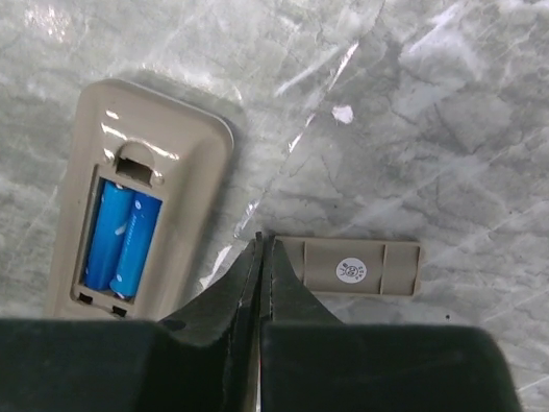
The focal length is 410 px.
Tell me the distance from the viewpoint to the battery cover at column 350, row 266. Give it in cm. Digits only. 15.4
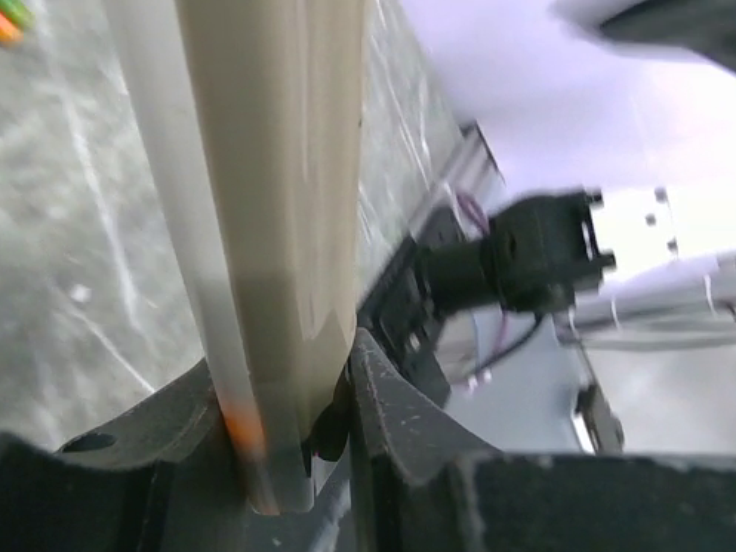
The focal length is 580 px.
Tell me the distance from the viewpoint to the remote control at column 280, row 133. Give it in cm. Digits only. 5.3
